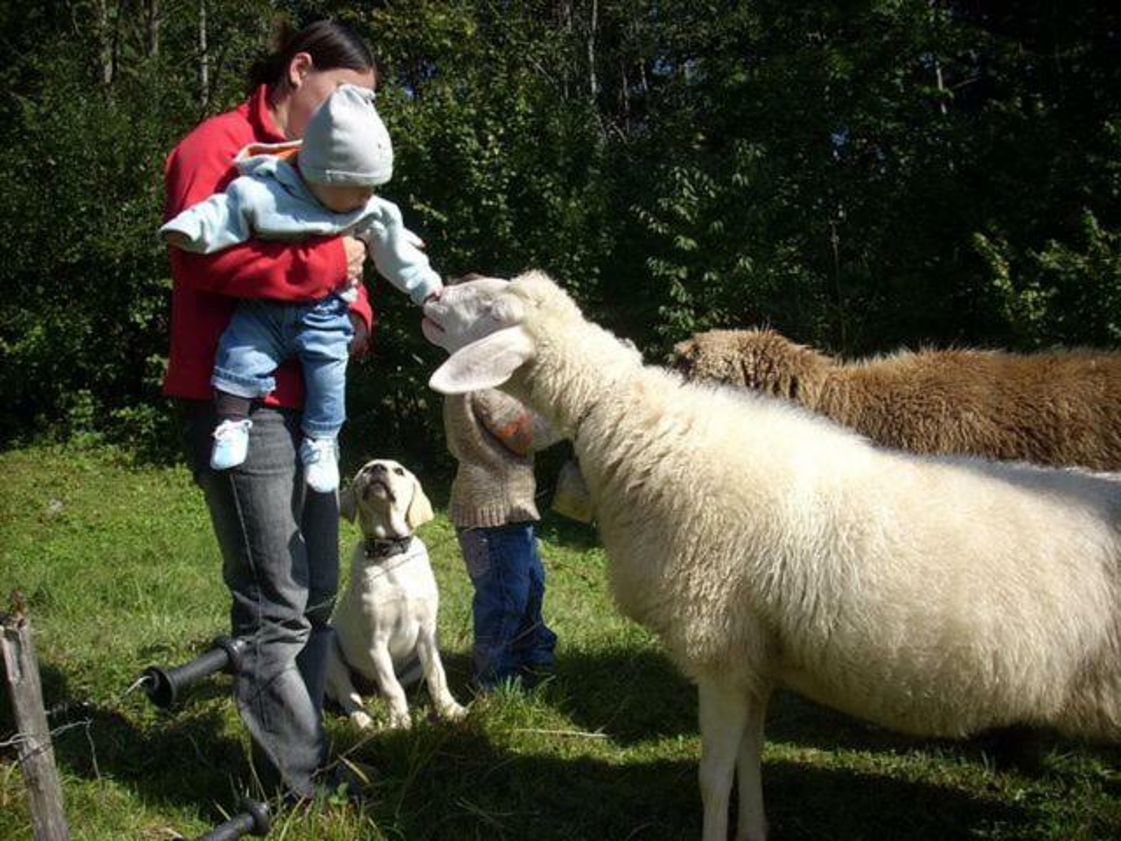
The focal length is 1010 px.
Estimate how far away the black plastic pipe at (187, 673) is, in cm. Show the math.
Edge pixels: (144, 692), (245, 641)
Physical size: about 35.4 cm
Size in pixels = sqrt((245 - 144)^2 + (692 - 641)^2) = 113 px
Depth = focal length * physical size / size in pixels = 1010 * 35.4 / 113 = 316.4 cm
